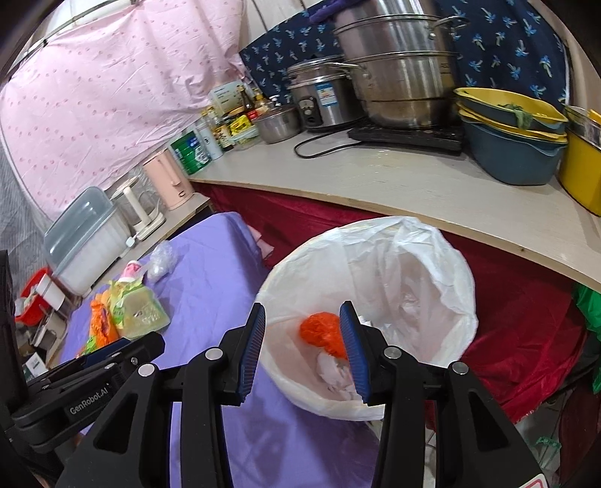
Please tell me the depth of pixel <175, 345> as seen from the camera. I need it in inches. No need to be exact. Pixel <175, 345> sits about 12 in away.
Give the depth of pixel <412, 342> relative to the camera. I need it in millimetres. Roughly 371 mm from the viewpoint.
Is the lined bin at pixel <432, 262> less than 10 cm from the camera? no
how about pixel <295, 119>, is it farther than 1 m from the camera no
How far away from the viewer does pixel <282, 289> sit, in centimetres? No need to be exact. 32 cm or so.
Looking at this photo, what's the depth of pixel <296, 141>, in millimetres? It's about 732 mm away.
